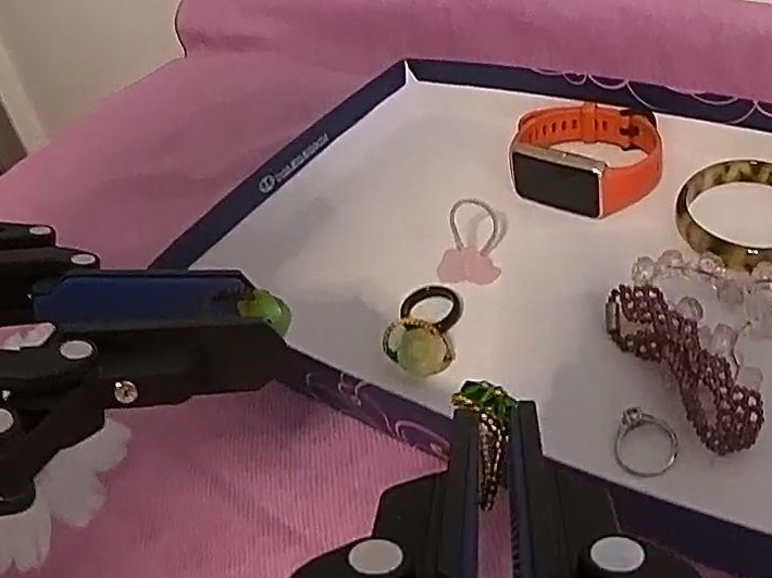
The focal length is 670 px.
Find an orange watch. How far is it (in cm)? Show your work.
Position in the image: (552, 176)
Edges: (511, 144), (662, 173)
Size in pixels = √((662 - 511)² + (173 - 144)²) = 154 px
Physical size ≈ 6.3 cm
Distance = focal length × physical size / size in pixels = 670 × 6.3 / 154 = 27.4 cm
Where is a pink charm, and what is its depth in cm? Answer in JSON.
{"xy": [462, 264], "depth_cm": 25.8}
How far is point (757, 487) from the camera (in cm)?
17.1
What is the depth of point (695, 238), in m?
0.241
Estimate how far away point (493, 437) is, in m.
0.121
